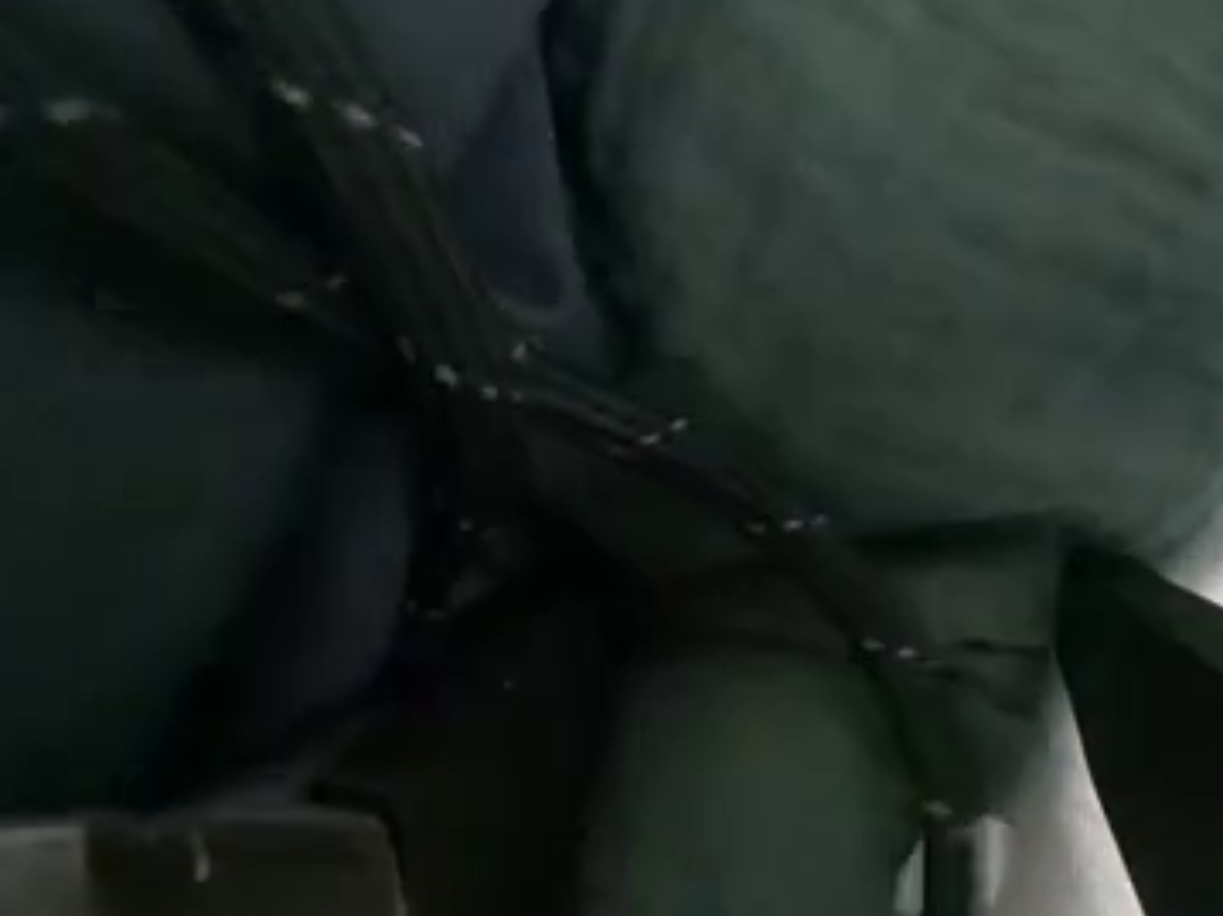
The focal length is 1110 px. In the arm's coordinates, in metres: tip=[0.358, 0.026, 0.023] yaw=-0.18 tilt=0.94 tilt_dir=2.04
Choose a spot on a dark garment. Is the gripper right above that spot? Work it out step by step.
Dark garment: pixel (15, 505)
Spot straight below the gripper: (833, 597)
Offset right in the picture ~ -0.008 m
Offset up in the picture ~ -0.004 m
Picture right, in the arm's axes = (cos(yaw), sin(yaw)) = (cos(-0.18), sin(-0.18)) = (0.984, -0.179)
Picture up, in the arm's axes = (-sin(yaw), cos(yaw)) = (0.179, 0.984)
Move = offset right * picture right + offset up * picture up = -0.008 * (0.984, -0.179) + (-0.004) * (0.179, 0.984) = (-0.009, -0.003) m
New position = tip + move = (0.358, 0.026) + (-0.009, -0.003) = (0.349, 0.023) m
Length of the move = sqrt((-0.009)**2 + (-0.003)**2) = 0.009 m
Lined up (within 0.02 m)? 0.009 < 0.02, so yes
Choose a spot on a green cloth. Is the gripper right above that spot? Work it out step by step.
Green cloth: pixel (1067, 62)
Spot straight below the gripper: (833, 597)
Offset right in the picture ~ 0.037 m
Offset up in the picture ~ 0.032 m
Picture right, in the arm's axes = (cos(yaw), sin(yaw)) = (cos(-0.18), sin(-0.18)) = (0.984, -0.179)
Picture up, in the arm's axes = (-sin(yaw), cos(yaw)) = (0.179, 0.984)
Move = offset right * picture right + offset up * picture up = 0.037 * (0.984, -0.179) + 0.032 * (0.179, 0.984) = (0.042, 0.025) m
New position = tip + move = (0.358, 0.026) + (0.042, 0.025) = (0.400, 0.051) m
Length of the move = sqrt(0.042**2 + 0.025**2) = 0.049 m
Lined up (within 0.02 m)? 0.049 >= 0.02, so no
